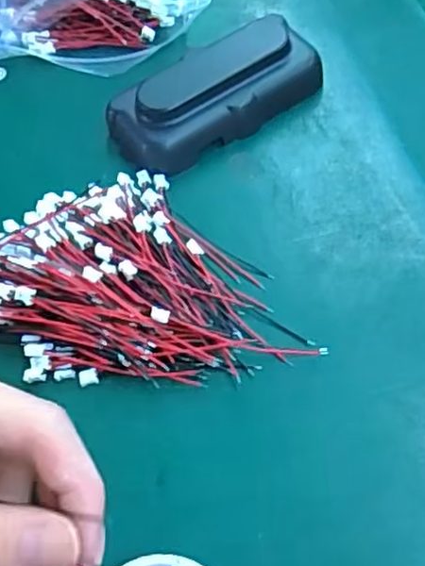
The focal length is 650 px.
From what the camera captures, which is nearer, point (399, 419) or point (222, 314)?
point (399, 419)

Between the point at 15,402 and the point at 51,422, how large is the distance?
1.2cm

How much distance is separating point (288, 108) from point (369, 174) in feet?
0.19

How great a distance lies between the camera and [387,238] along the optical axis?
28.1 centimetres

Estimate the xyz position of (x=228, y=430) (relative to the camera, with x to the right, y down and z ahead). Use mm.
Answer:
(6, 55, 251)

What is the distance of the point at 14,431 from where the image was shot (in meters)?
0.21

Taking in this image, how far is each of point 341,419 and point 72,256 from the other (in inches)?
5.16

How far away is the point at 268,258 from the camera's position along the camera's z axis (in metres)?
0.28

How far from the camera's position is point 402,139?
0.30 m

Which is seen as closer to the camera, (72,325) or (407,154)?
(72,325)

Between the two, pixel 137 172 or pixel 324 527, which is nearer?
pixel 324 527

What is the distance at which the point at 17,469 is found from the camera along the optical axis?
0.779 feet

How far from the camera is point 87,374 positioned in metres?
0.27

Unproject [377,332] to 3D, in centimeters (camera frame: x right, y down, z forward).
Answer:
(6.7, 2.0, 26.1)

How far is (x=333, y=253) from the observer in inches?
11.09

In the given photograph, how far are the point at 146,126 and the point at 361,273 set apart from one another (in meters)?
0.12

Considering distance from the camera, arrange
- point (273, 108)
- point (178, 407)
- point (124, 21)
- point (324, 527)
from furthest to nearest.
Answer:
1. point (124, 21)
2. point (273, 108)
3. point (178, 407)
4. point (324, 527)

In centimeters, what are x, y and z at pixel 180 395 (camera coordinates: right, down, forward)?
(-1.2, 4.3, 25.8)

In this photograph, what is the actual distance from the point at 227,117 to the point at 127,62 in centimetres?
8.1

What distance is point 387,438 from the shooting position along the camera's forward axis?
24.1 centimetres

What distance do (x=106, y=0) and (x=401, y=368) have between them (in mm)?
251

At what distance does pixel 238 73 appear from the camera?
0.30 m

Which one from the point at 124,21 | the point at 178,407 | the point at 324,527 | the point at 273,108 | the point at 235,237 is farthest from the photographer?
the point at 124,21
